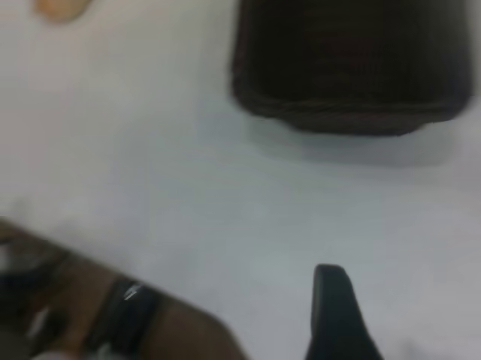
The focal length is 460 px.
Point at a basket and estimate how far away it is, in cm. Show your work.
Position in the image: (346, 112)
Endpoints: (231, 68), (472, 68)
Apparent size = 472 - 231 = 241 px
Real size: about 18.7 cm
Depth = focal length * real size / apparent size = 460 * 18.7 / 241 = 35.7 cm
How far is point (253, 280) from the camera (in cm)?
42.5
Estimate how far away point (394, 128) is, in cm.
40.9
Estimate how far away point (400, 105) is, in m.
0.343
